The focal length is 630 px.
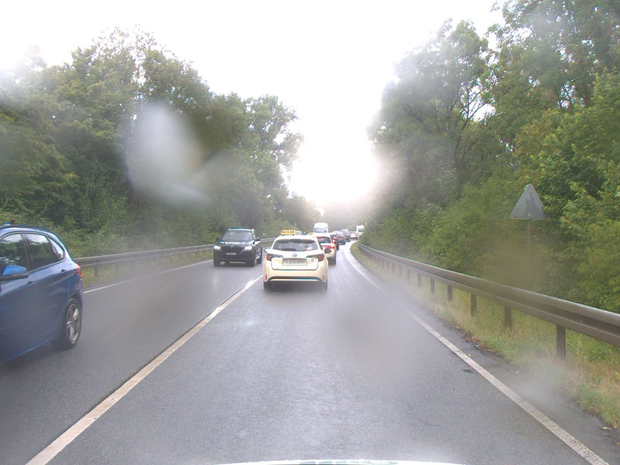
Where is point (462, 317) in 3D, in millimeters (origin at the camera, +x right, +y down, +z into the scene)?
(2677, 1433, 10973)

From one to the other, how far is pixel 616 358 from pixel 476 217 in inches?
564

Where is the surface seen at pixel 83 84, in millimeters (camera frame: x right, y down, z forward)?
(-11473, -7142, 31750)

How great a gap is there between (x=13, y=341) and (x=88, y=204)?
23.7m

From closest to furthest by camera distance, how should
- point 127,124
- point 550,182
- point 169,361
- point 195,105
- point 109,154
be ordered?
point 169,361 → point 550,182 → point 109,154 → point 127,124 → point 195,105

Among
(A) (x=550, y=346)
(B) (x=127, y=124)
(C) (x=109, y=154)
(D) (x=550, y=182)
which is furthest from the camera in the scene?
(B) (x=127, y=124)

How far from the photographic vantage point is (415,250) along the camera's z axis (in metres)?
31.2

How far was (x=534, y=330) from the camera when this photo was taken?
10185 millimetres

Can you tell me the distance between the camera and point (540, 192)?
1616 centimetres

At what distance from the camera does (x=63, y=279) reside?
25.6 ft

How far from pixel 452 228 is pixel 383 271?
14.8ft

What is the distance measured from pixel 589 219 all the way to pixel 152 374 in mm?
8188

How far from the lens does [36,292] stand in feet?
23.2

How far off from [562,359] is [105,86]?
31366 mm

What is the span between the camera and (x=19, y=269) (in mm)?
7002

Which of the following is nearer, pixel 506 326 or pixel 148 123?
pixel 506 326

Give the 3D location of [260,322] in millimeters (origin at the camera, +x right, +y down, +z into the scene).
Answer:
(-853, 1486, 10782)

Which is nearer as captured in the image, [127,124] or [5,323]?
[5,323]

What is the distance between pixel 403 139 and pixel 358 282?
12.6 metres

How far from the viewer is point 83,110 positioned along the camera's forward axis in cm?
2896

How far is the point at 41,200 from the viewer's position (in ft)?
83.9

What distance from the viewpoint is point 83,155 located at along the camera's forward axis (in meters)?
29.6

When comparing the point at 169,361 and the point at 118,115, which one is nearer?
the point at 169,361
